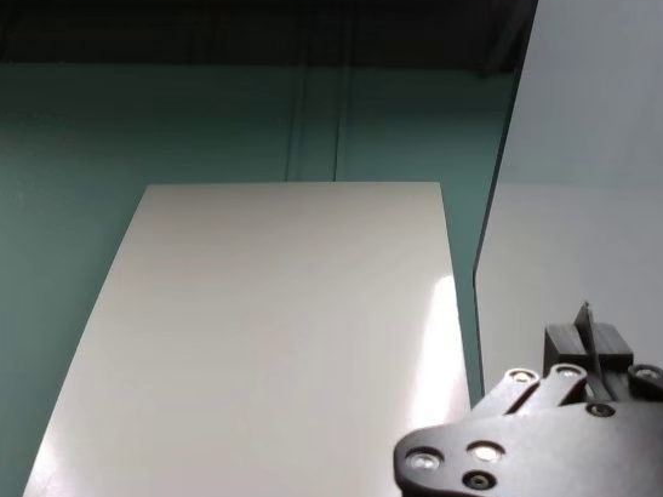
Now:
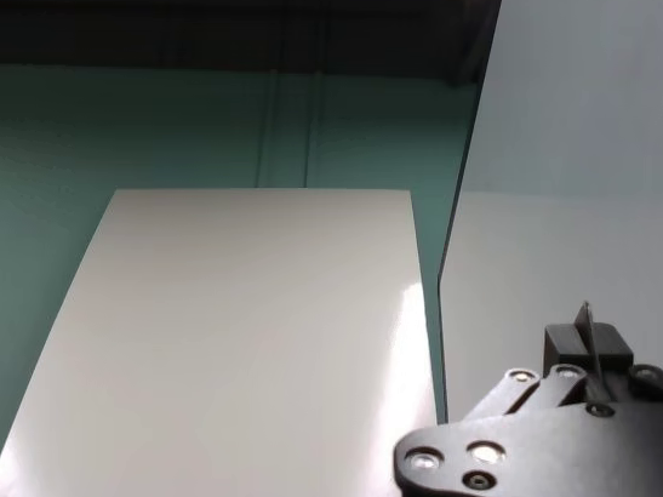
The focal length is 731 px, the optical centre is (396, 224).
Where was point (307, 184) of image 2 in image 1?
[336, 178]
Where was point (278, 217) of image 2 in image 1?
[308, 211]
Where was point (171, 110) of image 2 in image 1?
[201, 106]
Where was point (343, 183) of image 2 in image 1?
[372, 177]
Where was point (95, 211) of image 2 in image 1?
[127, 207]
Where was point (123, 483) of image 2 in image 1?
[159, 477]
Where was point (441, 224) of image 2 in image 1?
[472, 217]
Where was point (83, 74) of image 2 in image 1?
[113, 71]
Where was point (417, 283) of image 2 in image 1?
[448, 275]
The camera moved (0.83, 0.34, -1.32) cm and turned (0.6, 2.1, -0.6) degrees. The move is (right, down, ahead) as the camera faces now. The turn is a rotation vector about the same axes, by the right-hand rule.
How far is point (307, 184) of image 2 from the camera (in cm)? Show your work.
In image 1: (336, 178)
Lens distortion: small
Without the rotation = (336, 178) rotated by (-0.6, -2.1, 0.6) degrees = (309, 185)
Shift in x = 309 - 307 = 2 px, too small to triangulate
Estimated depth ~ 204.0 cm
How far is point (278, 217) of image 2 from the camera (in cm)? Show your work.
In image 1: (308, 211)
Lens distortion: small
Without the rotation = (308, 211) rotated by (-0.6, -2.1, 0.6) degrees = (281, 218)
Shift in x = 281 - 278 = 3 px, too small to triangulate
Estimated depth ~ 188.7 cm
